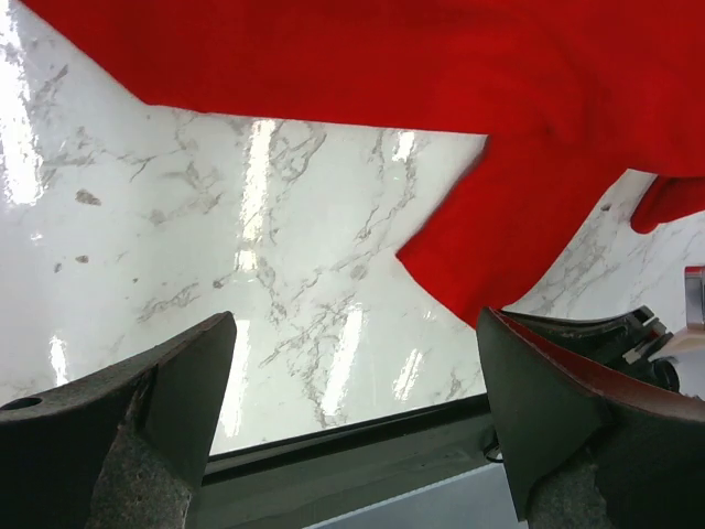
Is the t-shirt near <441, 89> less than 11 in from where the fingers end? Yes
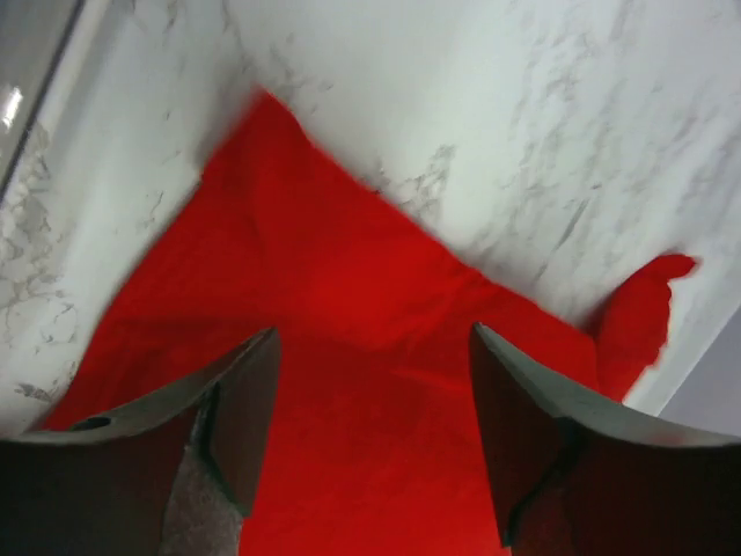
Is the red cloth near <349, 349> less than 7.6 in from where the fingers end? Yes
